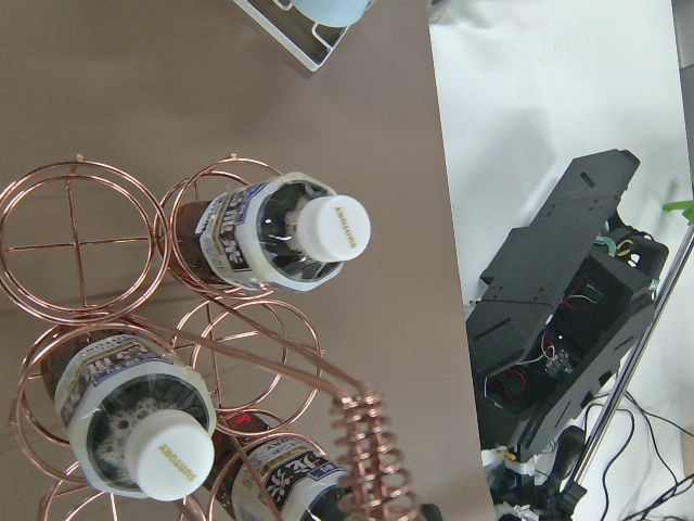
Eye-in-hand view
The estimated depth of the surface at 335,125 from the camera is 0.520 meters.
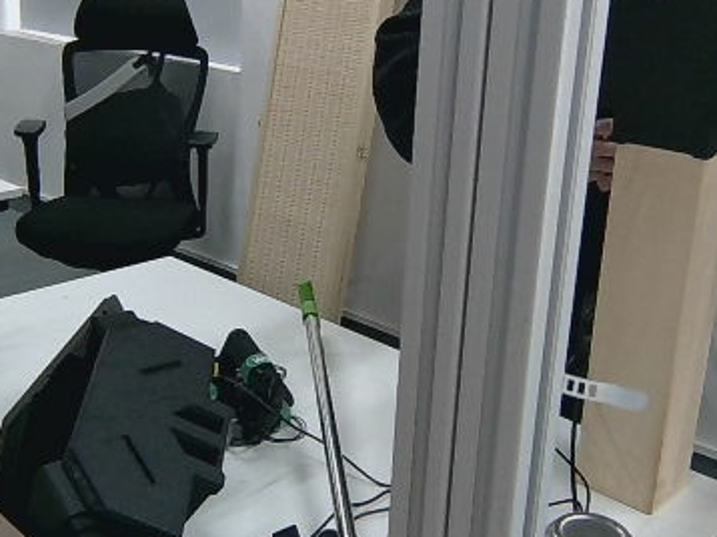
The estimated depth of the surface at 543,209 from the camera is 0.328 meters.
